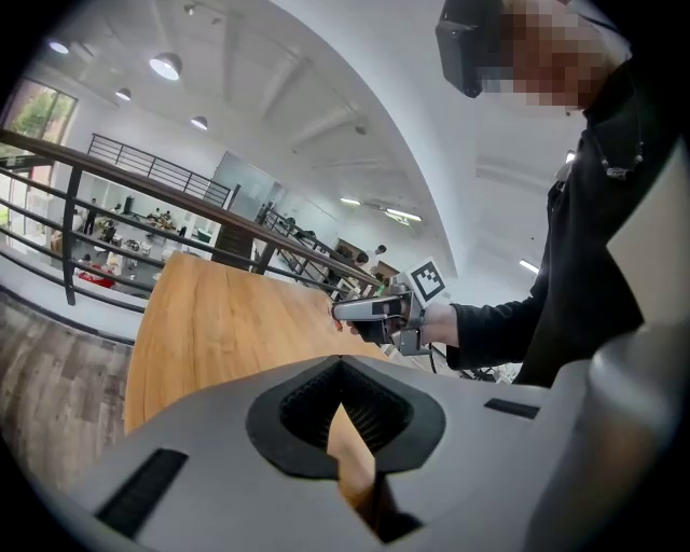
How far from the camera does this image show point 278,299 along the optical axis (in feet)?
2.068

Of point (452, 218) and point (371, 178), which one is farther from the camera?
point (371, 178)

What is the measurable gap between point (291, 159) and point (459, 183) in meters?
4.775

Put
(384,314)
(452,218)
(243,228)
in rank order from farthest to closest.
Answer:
(452,218) > (243,228) > (384,314)

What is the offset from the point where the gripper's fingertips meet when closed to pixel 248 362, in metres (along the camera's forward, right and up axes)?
(0.191, -0.212, -0.136)

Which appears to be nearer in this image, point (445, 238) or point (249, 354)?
point (249, 354)

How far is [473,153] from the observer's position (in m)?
1.413

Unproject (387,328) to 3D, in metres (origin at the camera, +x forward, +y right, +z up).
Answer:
(0.266, 0.076, -0.090)

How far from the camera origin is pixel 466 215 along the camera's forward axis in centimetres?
203.6

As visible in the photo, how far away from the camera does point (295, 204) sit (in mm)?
5250

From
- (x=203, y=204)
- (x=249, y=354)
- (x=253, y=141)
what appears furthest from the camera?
(x=253, y=141)

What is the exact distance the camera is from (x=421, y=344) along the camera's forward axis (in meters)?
0.250

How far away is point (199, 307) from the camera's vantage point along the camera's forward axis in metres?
0.338

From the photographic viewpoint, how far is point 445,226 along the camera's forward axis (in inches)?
67.74

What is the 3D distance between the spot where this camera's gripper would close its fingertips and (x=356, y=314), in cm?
13.1

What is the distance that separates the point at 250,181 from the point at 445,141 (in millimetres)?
5451

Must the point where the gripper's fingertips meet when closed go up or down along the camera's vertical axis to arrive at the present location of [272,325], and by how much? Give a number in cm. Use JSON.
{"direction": "down", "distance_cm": 9.9}

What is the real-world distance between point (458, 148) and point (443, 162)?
0.401 metres

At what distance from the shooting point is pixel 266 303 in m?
0.552

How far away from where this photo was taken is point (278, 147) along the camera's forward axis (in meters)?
3.886

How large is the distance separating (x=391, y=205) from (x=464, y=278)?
2.535 metres

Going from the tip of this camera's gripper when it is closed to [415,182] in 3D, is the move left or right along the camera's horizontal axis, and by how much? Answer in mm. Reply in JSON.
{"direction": "right", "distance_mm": 630}

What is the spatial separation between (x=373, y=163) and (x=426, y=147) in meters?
2.511

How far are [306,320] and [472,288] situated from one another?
12.608ft

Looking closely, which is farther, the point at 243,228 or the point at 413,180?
the point at 413,180

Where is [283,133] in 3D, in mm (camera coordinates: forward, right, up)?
(3450, -1626, 3869)

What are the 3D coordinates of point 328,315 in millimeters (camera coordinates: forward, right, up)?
(764, -70, -190)
